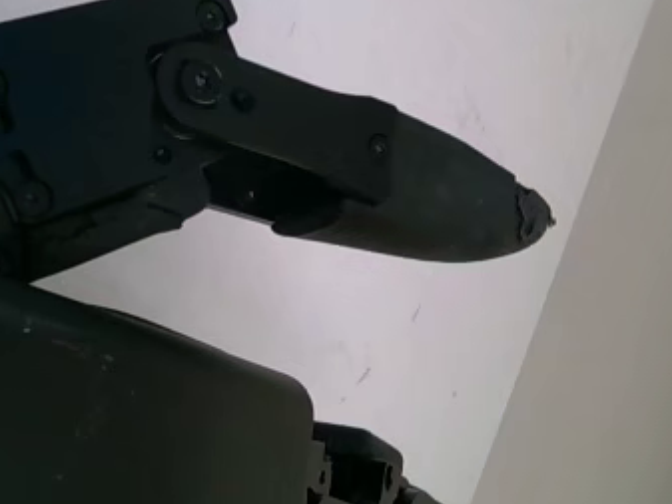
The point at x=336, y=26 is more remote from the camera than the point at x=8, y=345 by 251 mm.
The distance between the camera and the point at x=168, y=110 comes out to 81 mm.
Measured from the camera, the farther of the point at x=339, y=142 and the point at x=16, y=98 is the point at x=339, y=142.
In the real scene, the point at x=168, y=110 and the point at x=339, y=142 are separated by 23 mm, point to point.
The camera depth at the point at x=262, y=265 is 307 mm.
